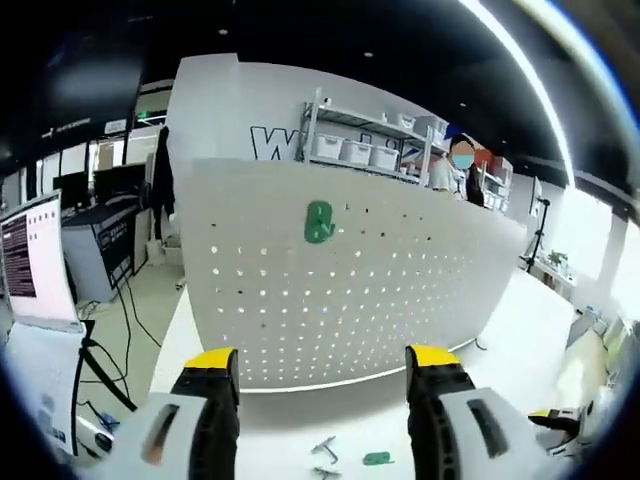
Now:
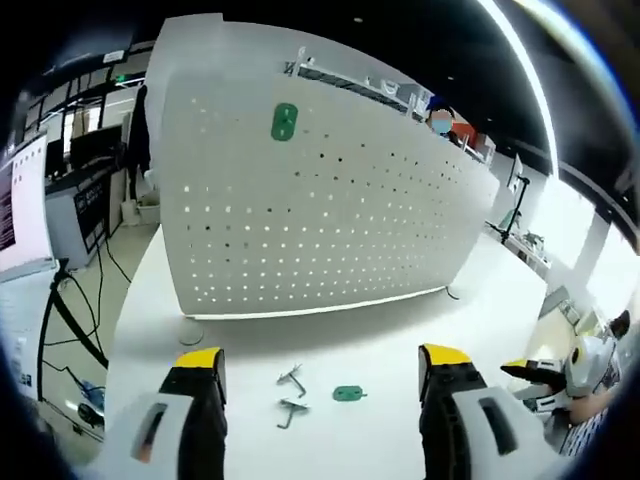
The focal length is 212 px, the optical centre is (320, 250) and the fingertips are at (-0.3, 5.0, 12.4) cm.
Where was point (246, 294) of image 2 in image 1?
[282, 367]
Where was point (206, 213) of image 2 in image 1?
[239, 295]
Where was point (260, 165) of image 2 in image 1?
[293, 261]
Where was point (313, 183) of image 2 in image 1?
[344, 267]
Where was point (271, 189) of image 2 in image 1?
[305, 279]
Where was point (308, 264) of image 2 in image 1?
[344, 337]
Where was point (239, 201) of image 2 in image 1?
[274, 285]
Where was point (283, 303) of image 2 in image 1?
[319, 373]
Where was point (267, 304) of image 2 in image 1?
[303, 375]
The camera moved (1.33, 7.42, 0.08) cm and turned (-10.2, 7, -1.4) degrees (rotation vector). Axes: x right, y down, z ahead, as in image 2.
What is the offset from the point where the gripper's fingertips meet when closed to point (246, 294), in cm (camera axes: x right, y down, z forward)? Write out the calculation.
Same point in image 1: (282, 367)
Lens distortion: too large to triangulate
Estimated depth ≈ 31.8 cm
Right of the camera ≈ -11.8 cm
Down from the camera ≈ 7.1 cm
Offset = (right, down, depth) - fingertips = (-11.8, 7.1, 31.8) - (-0.3, 5.0, 12.4) = (-11.5, 2.1, 19.4) cm
Is that point where the fingertips would close? no
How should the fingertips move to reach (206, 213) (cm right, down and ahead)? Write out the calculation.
Same point in image 1: (239, 295)
Lens distortion: too large to triangulate
Estimated depth ≈ 22.6 cm
Right of the camera ≈ -13.8 cm
Down from the camera ≈ -4.4 cm
Offset = (right, down, depth) - fingertips = (-13.8, -4.4, 22.6) - (-0.3, 5.0, 12.4) = (-13.5, -9.4, 10.2) cm
Is that point where the fingertips would close? no
